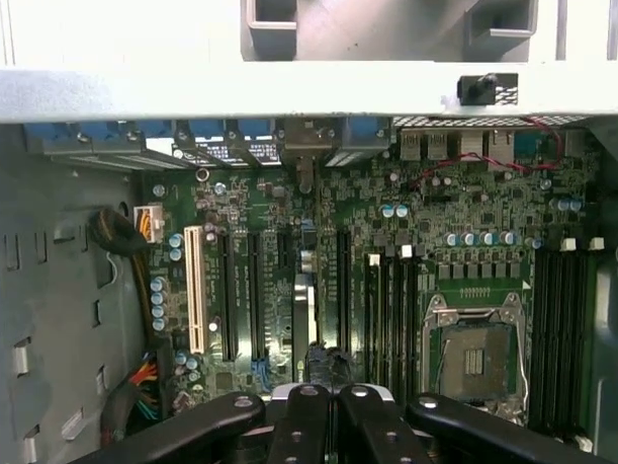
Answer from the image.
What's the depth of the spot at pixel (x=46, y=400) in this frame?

Relative to the camera, the spot at pixel (x=46, y=400) sits at a depth of 17.3 cm.

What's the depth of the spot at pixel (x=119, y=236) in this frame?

Relative to the camera, the spot at pixel (x=119, y=236) sits at a depth of 21.7 cm.

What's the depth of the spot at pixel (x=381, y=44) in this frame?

Relative to the camera, the spot at pixel (x=381, y=44) sits at a depth of 28.3 cm.

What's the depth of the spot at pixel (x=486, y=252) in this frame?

Relative to the camera, the spot at pixel (x=486, y=252) sits at a depth of 28.4 cm.

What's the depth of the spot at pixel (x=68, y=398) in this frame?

Relative to the camera, the spot at pixel (x=68, y=398) sits at a depth of 19.0 cm.

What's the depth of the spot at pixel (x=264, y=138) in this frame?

Relative to the camera, the spot at pixel (x=264, y=138) sits at a depth of 16.5 cm.

